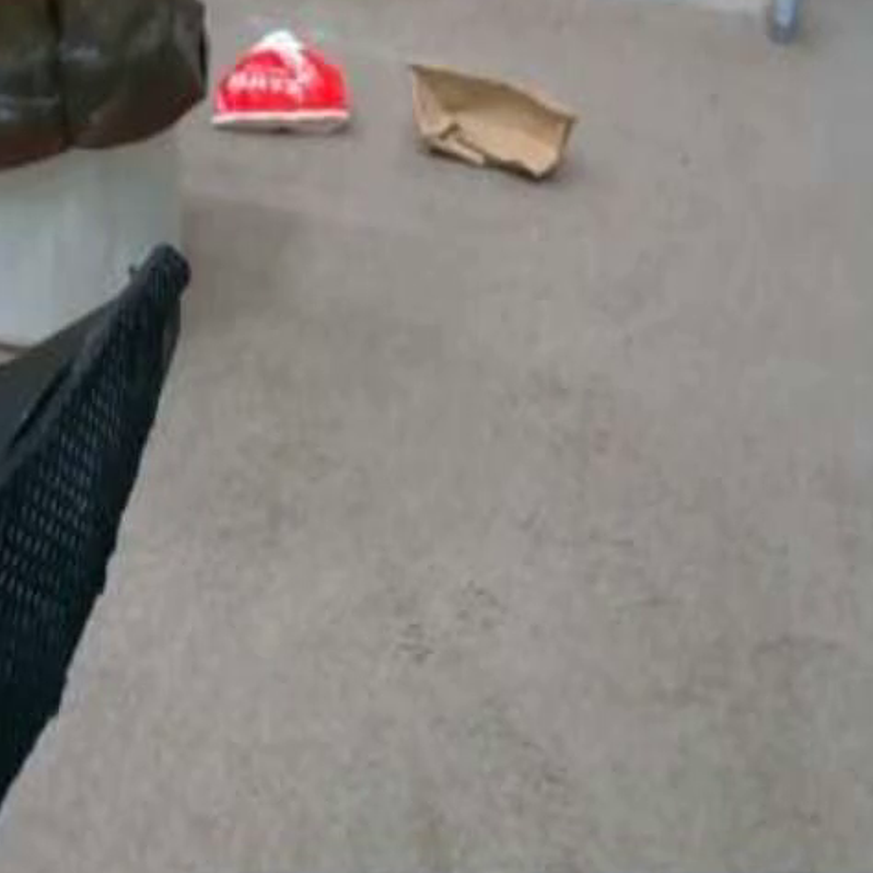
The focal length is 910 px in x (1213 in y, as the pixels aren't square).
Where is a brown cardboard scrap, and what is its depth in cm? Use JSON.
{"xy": [494, 120], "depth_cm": 103.4}
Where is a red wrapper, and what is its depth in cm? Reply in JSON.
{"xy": [279, 83], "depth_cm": 106.7}
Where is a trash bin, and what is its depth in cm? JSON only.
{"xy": [39, 83], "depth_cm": 62.8}
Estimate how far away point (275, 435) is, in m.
0.671
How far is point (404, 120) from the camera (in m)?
1.114
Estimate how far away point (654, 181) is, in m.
1.045
